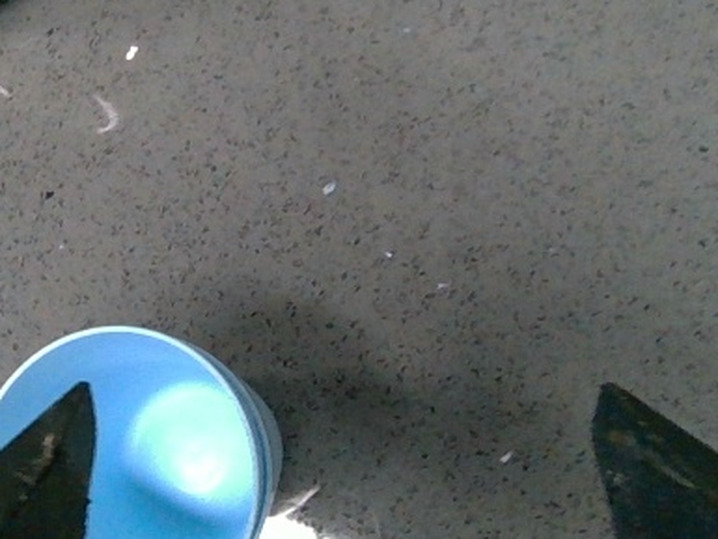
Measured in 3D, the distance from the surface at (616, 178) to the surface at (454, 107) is 6.6 cm.
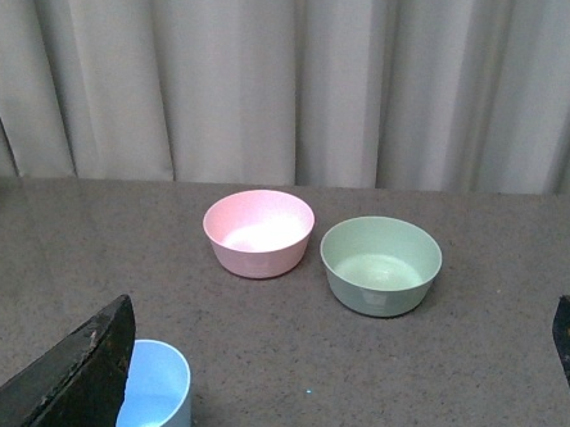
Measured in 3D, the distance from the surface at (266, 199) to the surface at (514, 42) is 37.3 cm.
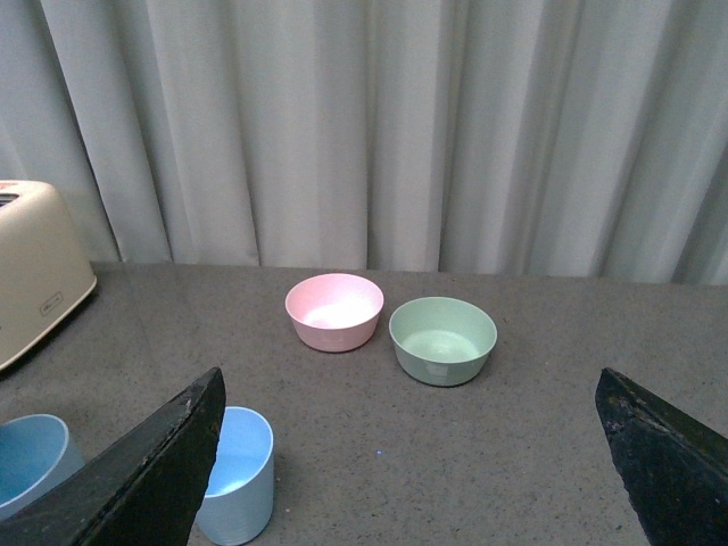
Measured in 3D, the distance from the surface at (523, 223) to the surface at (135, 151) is 57.9 cm.
